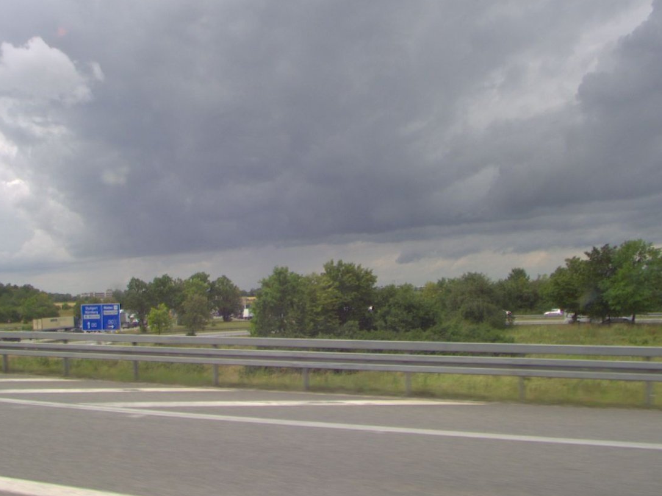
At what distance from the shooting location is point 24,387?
10.8 metres

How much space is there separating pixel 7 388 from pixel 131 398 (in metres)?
2.89

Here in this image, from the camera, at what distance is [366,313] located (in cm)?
6520

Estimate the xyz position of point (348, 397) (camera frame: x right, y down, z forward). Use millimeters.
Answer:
(295, 2551, 10573)

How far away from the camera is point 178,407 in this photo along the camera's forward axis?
8860 mm

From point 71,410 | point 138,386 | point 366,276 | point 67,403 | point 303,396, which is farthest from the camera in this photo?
point 366,276

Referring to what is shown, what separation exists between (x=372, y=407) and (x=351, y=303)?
183 ft

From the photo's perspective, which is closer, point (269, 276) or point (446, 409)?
point (446, 409)

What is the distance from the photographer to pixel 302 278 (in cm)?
6193

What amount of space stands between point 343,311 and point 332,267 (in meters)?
5.02

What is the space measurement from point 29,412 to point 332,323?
2096 inches

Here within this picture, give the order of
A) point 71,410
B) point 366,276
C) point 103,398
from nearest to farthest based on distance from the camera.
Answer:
point 71,410 → point 103,398 → point 366,276

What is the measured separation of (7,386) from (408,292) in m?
58.0

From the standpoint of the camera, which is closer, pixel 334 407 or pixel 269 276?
pixel 334 407

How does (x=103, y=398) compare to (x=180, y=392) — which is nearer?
(x=103, y=398)

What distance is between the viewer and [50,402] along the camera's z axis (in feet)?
29.9

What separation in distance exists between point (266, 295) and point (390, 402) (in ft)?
172

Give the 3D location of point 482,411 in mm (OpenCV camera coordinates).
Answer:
(2306, 2427, 9381)

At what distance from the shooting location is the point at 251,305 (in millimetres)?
64365

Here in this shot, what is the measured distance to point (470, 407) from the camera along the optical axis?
976cm

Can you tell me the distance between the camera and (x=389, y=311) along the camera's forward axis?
222ft

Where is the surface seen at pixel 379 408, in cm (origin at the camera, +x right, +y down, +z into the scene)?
(75, 242, 940)

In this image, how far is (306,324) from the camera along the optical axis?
200ft
